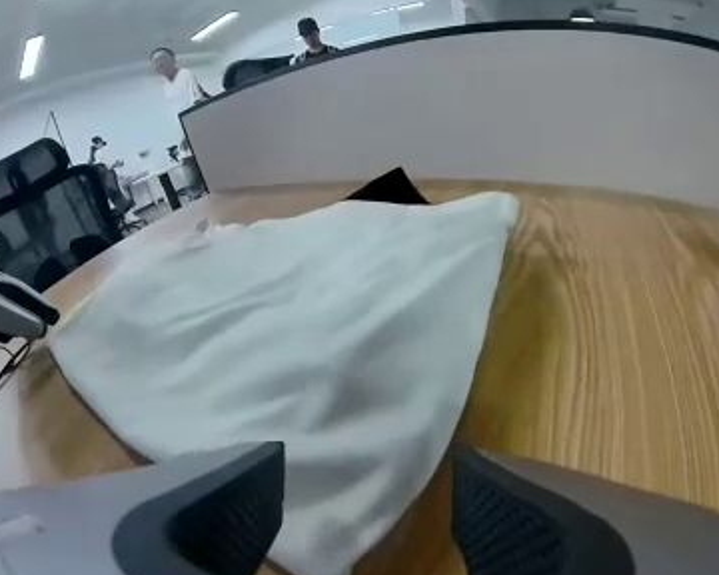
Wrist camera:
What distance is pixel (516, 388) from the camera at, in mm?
Roughly 163 mm.

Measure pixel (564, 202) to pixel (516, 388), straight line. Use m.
Approximately 0.323 m.

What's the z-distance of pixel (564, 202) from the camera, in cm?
I'd say 35.9 cm.

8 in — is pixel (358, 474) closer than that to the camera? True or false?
true

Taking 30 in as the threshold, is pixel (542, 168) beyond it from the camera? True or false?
false

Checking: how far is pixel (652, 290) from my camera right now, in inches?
Estimated at 7.7 in.

